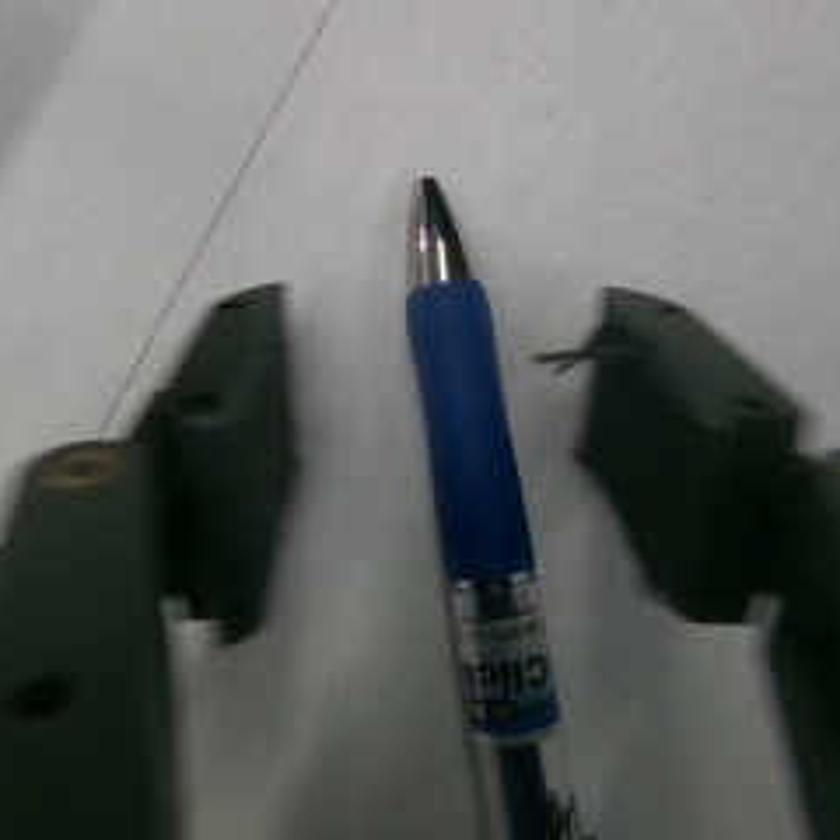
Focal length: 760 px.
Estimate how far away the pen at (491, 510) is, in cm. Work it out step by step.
Physical size ~ 1.1 cm
Opposite edges: (440, 519), (523, 505)
Apparent size = sqrt((523 - 440)**2 + (519 - 505)**2) = 84 px
Depth = focal length * physical size / apparent size = 760 * 1.1 / 84 = 10.0 cm
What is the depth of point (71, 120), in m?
0.11
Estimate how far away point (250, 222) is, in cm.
11.1
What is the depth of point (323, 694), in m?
0.10
